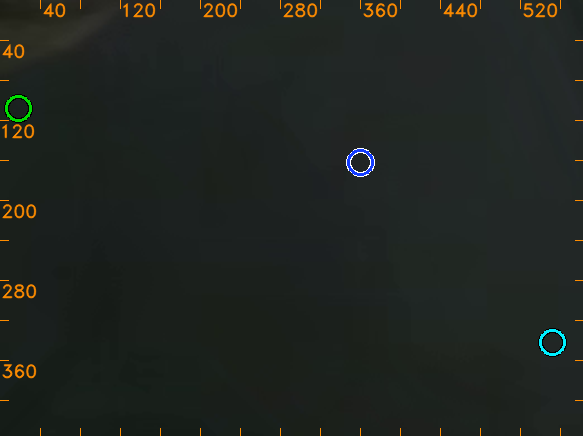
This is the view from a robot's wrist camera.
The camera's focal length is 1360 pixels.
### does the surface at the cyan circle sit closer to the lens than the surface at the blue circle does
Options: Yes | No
No

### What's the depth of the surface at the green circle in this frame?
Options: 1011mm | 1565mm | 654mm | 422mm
422mm

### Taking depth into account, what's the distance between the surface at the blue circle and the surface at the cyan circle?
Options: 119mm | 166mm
166mm

